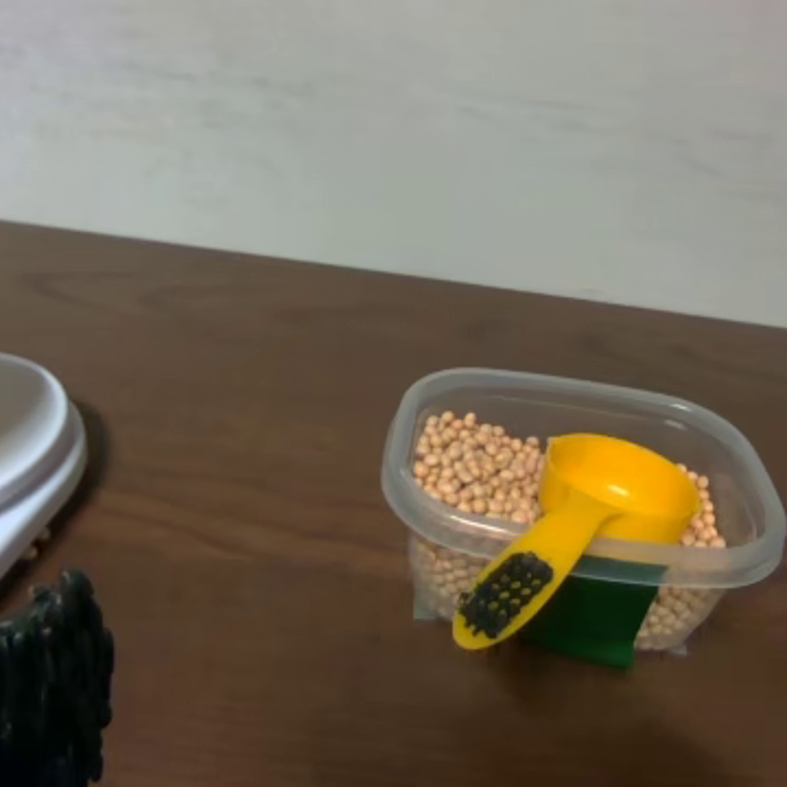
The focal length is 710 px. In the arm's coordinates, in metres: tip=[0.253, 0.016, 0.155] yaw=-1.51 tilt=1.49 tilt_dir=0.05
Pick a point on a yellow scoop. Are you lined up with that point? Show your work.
Yellow scoop: at (608, 471)
Spot straight below the gripper: below the image
Gap right in the image ≈ 0.079 m
Gap up in the image ≈ 0.182 m
Image right, in the arm's axes = (cos(yaw), sin(yaw)) = (cos(-1.51), sin(-1.51)) = (0.061, -0.998)
Image up, in the arm's axes = (-sin(yaw), cos(yaw)) = (0.998, 0.061)
Move = gap right × image right + gap up × image up = 0.079 × (0.061, -0.998) + 0.182 × (0.998, 0.061) = (0.186, -0.068) m
Target = tip + move = (0.253, 0.016) + (0.186, -0.068) = (0.439, -0.052) m
Length of the move = √(0.186² + (-0.068)²) = 0.198 m
Lined up (within 0.02 m)? 0.198 ≥ 0.02, so no
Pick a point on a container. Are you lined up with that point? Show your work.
Container: at (541, 405)
Spot straight below the gripper: below the image
Gap right in the image ≈ 0.056 m
Gap up in the image ≈ 0.231 m
Image right, in the arm's axes = (cos(yaw), sin(yaw)) = (cos(-1.51), sin(-1.51)) = (0.061, -0.998)
Image up, in the arm's axes = (-sin(yaw), cos(yaw)) = (0.998, 0.061)
Move = gap right × image right + gap up × image up = 0.056 × (0.061, -0.998) + 0.231 × (0.998, 0.061) = (0.234, -0.042) m
Target = tip + move = (0.253, 0.016) + (0.234, -0.042) = (0.487, -0.026) m
Length of the move = √(0.234² + (-0.042)²) = 0.238 m
Lined up (within 0.02 m)? 0.238 ≥ 0.02, so no
